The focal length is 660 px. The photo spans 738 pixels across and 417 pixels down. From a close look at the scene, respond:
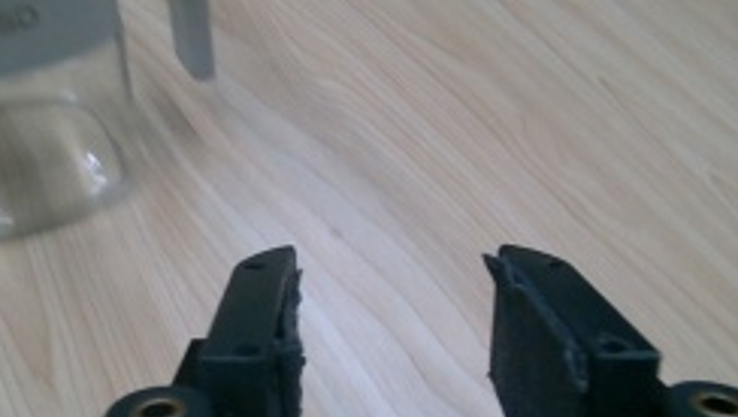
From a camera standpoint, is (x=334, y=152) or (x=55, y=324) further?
(x=334, y=152)

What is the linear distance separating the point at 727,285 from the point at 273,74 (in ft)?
0.71

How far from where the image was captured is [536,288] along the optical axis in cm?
9.0

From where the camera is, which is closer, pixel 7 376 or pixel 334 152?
pixel 7 376

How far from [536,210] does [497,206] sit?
1.7 cm

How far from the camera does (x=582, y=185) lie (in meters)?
0.29

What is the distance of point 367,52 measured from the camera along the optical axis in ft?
1.09

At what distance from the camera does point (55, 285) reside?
0.22 meters

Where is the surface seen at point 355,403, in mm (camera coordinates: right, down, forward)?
(-4, 63, 208)

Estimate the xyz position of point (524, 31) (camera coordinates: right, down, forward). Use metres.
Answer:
(0.085, -0.096, 0.370)

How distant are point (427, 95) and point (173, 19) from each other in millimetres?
124

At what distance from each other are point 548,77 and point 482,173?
0.287 ft

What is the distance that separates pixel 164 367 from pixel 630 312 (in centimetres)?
17.3

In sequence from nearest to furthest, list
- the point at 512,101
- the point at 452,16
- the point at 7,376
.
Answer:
1. the point at 7,376
2. the point at 512,101
3. the point at 452,16

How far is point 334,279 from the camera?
0.24 metres

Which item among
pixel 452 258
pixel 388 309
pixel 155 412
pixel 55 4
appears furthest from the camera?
pixel 452 258

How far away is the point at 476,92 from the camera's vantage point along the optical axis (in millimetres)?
326

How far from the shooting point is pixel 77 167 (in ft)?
0.83

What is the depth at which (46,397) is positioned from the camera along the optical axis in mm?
192

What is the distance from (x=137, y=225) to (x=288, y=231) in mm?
56

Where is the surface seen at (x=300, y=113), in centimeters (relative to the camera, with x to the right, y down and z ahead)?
(-3.1, -4.2, 29.5)

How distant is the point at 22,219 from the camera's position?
0.23m

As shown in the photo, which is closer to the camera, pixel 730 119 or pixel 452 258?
pixel 452 258
